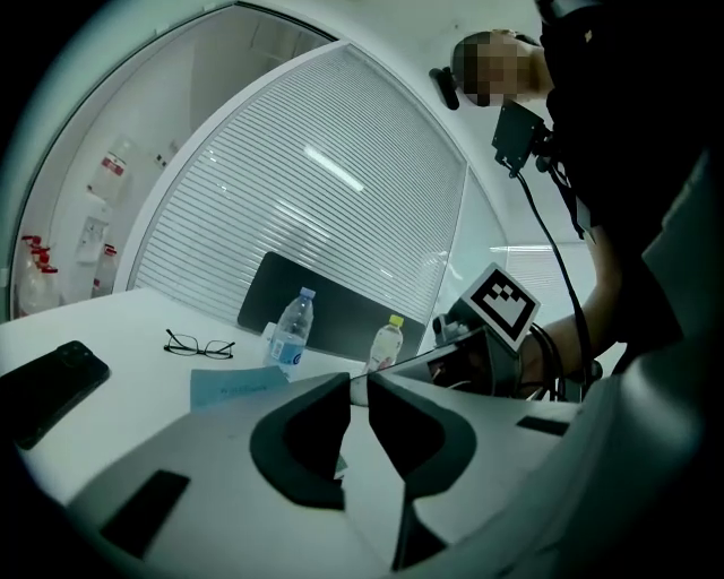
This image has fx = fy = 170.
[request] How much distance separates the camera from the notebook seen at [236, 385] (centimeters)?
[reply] 20.2 centimeters
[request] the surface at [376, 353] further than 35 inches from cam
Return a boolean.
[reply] False
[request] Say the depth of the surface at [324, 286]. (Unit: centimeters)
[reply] 54.2 centimeters
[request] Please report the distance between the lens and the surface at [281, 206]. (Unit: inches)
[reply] 19.6 inches
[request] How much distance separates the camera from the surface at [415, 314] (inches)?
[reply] 33.6 inches
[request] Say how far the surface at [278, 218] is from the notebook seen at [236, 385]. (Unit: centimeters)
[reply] 47.9 centimeters
